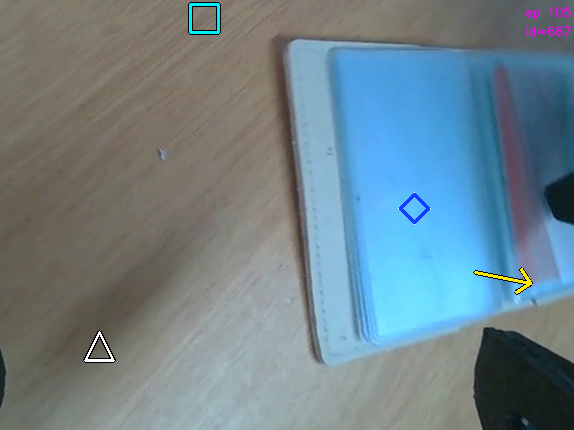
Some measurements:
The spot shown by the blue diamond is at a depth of 0.185 m.
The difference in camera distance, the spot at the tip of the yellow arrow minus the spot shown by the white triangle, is 0.075 m.
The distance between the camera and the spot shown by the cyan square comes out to 0.150 m.
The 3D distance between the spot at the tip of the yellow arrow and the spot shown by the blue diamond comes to 0.060 m.
